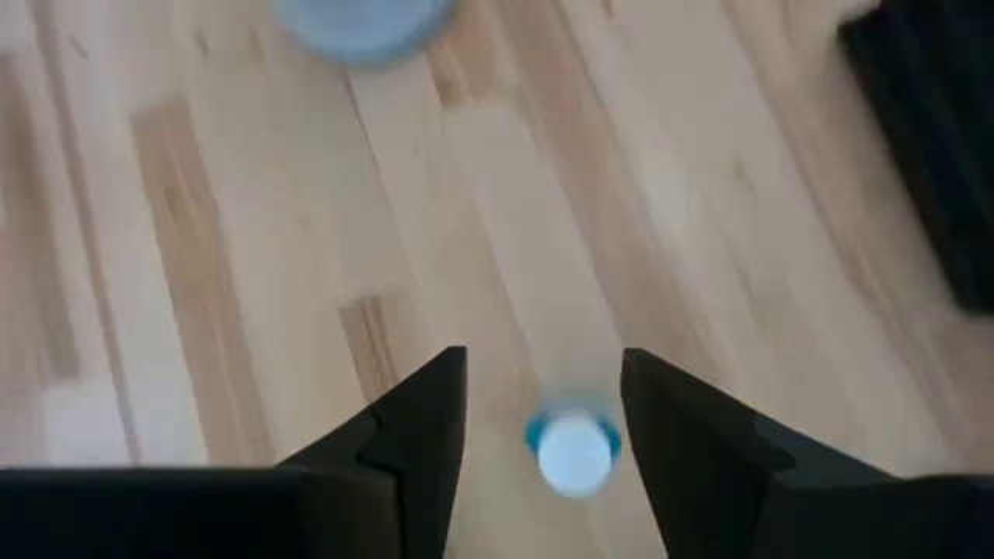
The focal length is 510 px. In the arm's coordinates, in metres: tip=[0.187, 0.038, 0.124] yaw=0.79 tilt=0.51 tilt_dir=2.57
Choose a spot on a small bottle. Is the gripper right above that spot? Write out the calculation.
Small bottle: at (570, 432)
Where the gripper would land: (552, 358)
Offset right in the picture ≈ 0.006 m
Offset up in the picture ≈ -0.022 m
Picture right, in the arm's axes = (cos(yaw), sin(yaw)) = (cos(0.79), sin(0.79)) = (0.704, 0.710)
Picture up, in the arm's axes = (-sin(yaw), cos(yaw)) = (-0.710, 0.704)
Move = offset right · picture right + offset up · picture up = 0.006 · (0.704, 0.710) + (-0.022) · (-0.710, 0.704) = (0.020, -0.011) m
New position = tip + move = (0.187, 0.038) + (0.020, -0.011) = (0.207, 0.027) m
Distance to move = √(0.020² + (-0.011)²) = 0.023 m
Lined up (within 0.02 m)? 0.023 ≥ 0.02, so no
